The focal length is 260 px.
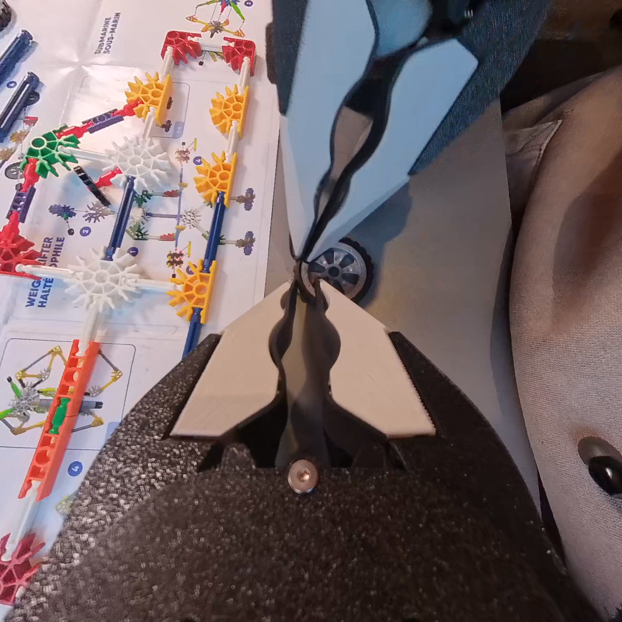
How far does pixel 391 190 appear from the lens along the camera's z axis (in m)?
0.119

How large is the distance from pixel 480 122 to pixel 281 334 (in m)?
0.215

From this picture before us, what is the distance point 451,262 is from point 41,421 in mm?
247

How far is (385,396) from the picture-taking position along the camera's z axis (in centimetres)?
7.3

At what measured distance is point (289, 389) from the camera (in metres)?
0.145

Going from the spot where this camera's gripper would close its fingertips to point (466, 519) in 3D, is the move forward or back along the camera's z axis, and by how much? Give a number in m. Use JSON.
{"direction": "back", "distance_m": 0.106}

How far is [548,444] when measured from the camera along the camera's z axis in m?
0.126

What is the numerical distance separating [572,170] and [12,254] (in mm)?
321

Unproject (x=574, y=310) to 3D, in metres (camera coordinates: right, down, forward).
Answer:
(0.122, 0.000, 0.121)

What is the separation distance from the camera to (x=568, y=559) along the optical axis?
0.417 ft

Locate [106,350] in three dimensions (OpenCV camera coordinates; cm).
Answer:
(-11.5, 2.2, 14.6)

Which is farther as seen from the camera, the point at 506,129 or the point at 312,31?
the point at 506,129

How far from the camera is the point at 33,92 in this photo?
182 mm

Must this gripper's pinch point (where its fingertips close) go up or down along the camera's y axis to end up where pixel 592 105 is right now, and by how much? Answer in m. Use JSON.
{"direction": "up", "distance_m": 0.118}

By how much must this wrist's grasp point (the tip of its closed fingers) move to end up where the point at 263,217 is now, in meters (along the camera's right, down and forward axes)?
(-0.030, -0.046, 0.015)

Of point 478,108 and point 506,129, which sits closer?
point 478,108

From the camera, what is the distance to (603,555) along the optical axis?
0.113m

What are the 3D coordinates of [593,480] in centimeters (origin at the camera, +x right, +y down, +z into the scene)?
(12.4, 7.4, 11.5)

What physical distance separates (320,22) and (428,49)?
1.50 inches

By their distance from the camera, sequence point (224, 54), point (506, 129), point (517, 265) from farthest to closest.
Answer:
point (506, 129) → point (224, 54) → point (517, 265)

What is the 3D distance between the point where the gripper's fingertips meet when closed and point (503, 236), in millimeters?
130

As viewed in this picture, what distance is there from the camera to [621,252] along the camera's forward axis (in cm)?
11.1

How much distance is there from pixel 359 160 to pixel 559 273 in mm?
116

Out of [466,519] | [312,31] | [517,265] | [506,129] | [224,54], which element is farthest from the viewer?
[506,129]

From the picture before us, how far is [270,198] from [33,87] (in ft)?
0.610

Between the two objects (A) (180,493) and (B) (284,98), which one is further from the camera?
(B) (284,98)

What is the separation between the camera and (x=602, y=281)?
0.376 ft
